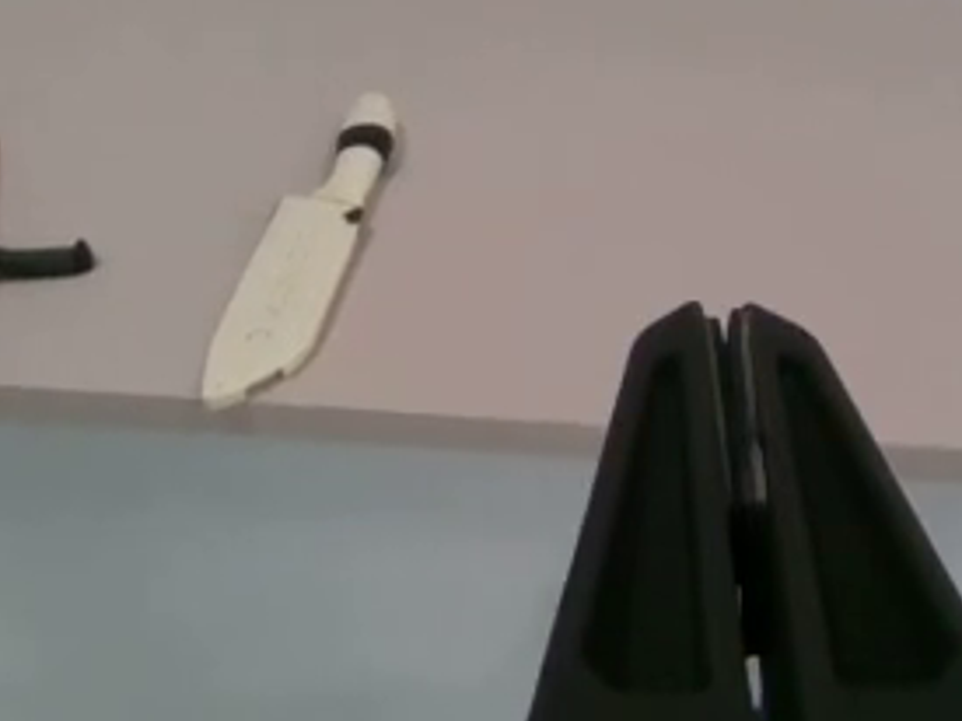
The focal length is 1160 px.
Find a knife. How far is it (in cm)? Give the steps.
Location: (302, 274)
Edge pixels: (264, 236), (348, 278)
Apparent span = sqrt((348 - 264)**2 + (278 - 236)**2) = 94 px
True span ~ 4.2 cm
Distance = focal length * true span / apparent span = 1160 * 4.2 / 94 = 51.8 cm
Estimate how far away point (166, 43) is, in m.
0.665
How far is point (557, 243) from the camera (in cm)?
52.7
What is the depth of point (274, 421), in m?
0.457
